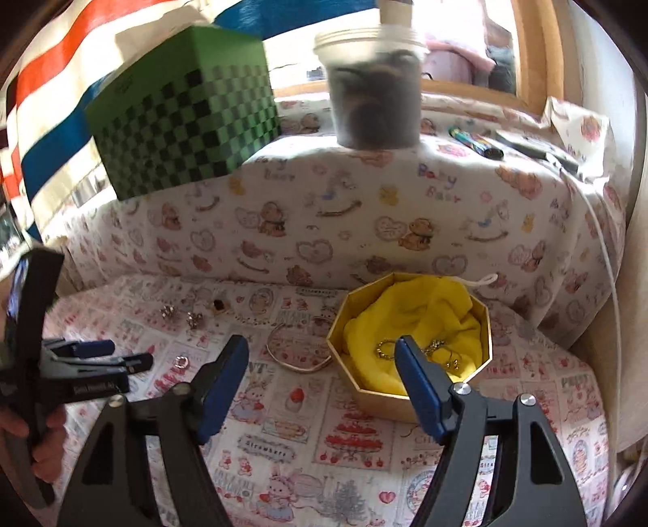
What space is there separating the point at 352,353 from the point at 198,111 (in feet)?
0.688

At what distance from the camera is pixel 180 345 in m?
0.223

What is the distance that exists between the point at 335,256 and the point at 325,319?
0.061 metres

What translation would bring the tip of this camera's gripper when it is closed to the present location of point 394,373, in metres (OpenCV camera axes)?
(0.050, 0.034, 0.031)

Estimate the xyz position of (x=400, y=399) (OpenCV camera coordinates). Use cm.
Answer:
(4.6, 7.3, 12.6)

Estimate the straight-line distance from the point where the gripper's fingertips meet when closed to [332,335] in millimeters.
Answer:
49

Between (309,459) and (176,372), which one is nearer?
(309,459)

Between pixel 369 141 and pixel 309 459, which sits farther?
pixel 369 141

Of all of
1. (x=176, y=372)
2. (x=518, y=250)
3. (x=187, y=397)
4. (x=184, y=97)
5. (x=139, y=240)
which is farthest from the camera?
(x=139, y=240)

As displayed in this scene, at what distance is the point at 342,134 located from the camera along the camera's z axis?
0.184 m

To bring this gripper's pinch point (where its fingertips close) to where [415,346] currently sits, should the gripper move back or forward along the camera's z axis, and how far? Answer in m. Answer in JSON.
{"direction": "back", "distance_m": 0.032}

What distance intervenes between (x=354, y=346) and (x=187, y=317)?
0.641 ft

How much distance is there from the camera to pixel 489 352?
0.131m

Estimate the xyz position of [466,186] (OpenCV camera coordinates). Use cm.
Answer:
(10.7, -6.5, 15.4)

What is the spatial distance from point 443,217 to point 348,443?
0.185 m

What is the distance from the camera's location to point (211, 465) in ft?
0.430

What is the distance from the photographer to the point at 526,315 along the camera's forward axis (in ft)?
0.683

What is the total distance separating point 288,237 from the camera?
0.229 m

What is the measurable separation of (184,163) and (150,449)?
24.9cm

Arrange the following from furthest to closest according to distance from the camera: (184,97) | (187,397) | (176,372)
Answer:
(176,372)
(184,97)
(187,397)

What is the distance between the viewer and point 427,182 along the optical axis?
16.2cm

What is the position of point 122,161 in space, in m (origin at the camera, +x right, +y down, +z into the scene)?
(-0.204, -0.113, 0.171)

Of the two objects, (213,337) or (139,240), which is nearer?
(213,337)

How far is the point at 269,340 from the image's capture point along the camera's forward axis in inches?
8.74

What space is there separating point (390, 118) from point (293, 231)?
13.0cm

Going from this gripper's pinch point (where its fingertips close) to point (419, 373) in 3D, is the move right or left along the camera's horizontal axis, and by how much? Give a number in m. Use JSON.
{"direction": "right", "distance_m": 0.035}

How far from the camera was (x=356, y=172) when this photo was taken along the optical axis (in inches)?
6.89
